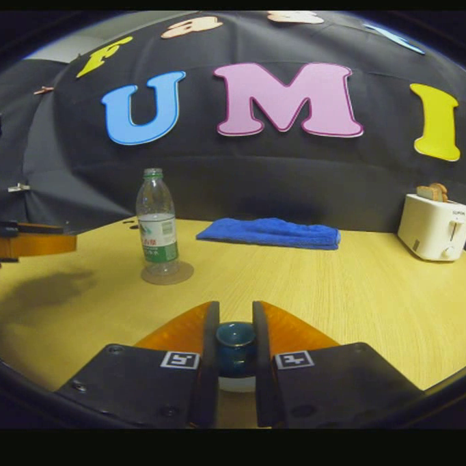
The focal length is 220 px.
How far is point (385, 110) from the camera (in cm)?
40.1
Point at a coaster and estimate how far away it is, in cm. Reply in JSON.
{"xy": [184, 273], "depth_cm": 41.7}
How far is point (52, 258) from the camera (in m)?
0.437
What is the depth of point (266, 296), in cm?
33.1
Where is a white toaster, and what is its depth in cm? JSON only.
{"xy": [421, 225], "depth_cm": 38.5}
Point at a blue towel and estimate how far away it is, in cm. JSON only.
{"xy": [266, 231], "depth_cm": 58.4}
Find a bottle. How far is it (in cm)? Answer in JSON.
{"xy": [156, 215], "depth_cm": 35.2}
